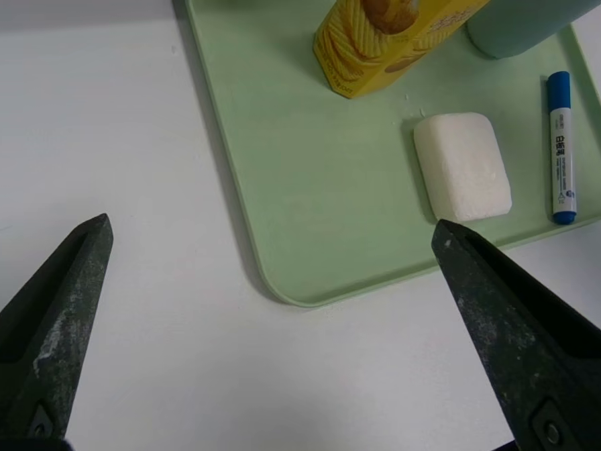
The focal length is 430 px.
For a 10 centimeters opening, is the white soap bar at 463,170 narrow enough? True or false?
True
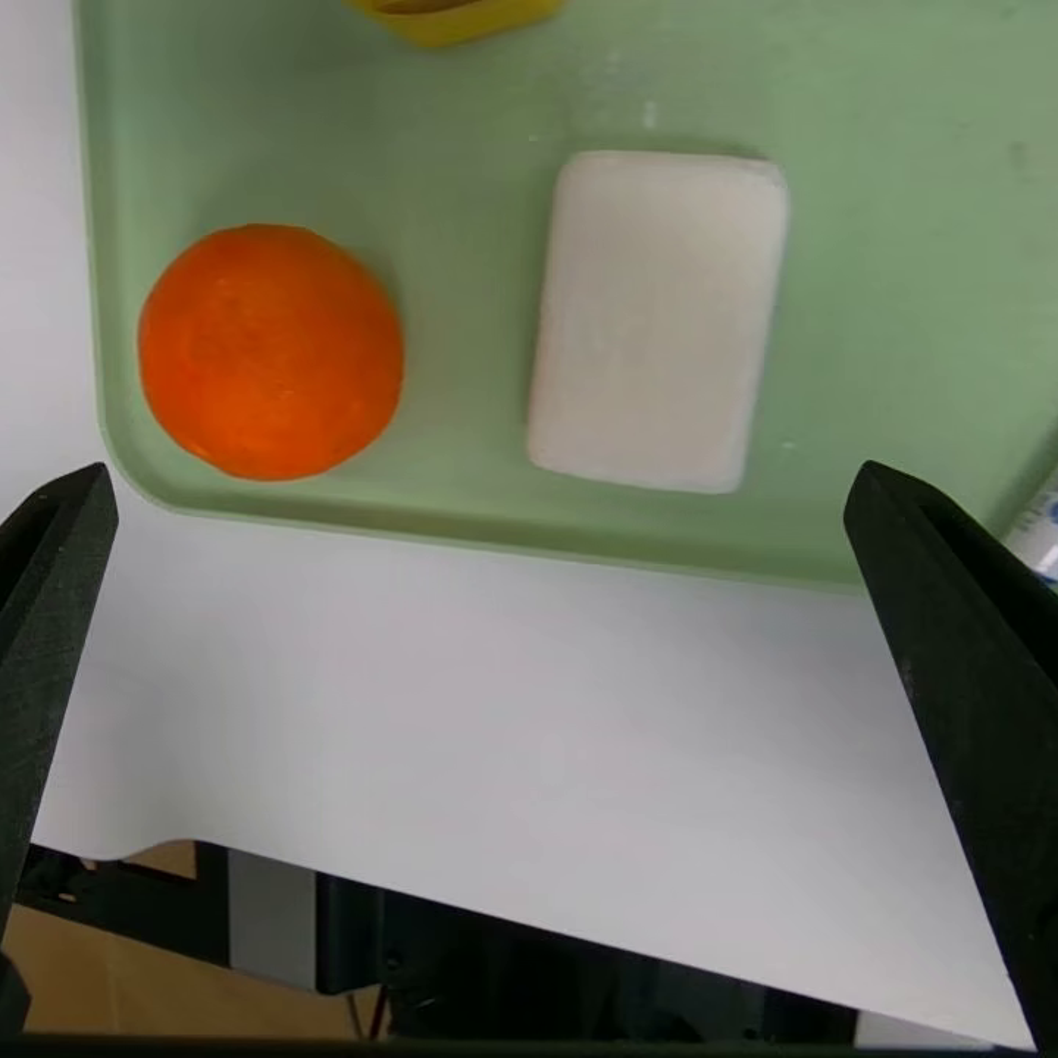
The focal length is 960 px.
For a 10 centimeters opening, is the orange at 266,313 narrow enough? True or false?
True
